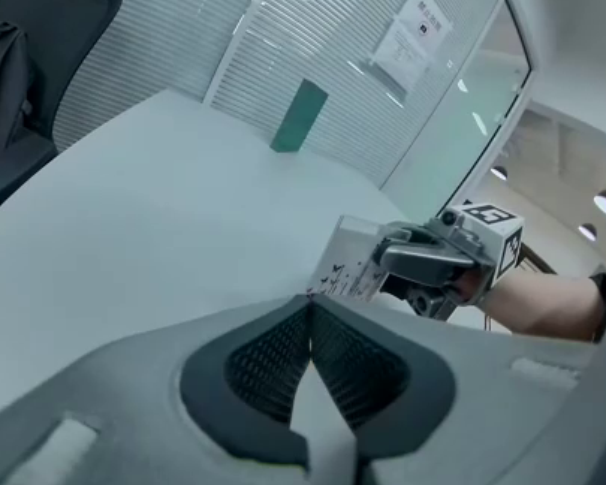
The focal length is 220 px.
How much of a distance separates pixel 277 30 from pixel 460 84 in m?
1.140

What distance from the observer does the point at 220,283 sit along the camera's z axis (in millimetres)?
254

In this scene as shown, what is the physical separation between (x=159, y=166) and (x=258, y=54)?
64.1 cm

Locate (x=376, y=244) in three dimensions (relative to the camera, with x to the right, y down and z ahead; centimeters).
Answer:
(6.4, 0.3, 19.4)

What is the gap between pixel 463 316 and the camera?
1.555 ft

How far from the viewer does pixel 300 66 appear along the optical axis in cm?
70.7

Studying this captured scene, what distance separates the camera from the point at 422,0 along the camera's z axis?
568 mm

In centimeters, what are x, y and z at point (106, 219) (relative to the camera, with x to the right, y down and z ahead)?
(-22.2, -1.4, 21.5)

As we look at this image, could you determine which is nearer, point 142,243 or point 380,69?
point 142,243

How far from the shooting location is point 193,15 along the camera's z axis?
0.479 meters

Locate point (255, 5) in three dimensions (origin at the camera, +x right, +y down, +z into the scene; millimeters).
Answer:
(-183, -794, 497)

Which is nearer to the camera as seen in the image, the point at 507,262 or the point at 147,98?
the point at 507,262

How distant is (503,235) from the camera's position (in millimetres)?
187

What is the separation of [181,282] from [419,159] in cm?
146.2

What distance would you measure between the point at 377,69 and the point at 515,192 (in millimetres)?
5363

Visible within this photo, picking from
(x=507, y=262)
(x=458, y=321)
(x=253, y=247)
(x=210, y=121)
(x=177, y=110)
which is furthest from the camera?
(x=210, y=121)

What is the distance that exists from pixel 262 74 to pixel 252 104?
0.410 feet

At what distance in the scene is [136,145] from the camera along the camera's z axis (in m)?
0.328

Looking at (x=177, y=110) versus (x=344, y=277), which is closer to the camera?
(x=344, y=277)

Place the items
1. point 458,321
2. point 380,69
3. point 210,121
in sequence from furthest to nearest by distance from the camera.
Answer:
point 380,69 → point 210,121 → point 458,321

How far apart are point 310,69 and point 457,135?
3.873ft

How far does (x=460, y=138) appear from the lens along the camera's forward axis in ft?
4.204

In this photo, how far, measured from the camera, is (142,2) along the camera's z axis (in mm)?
386
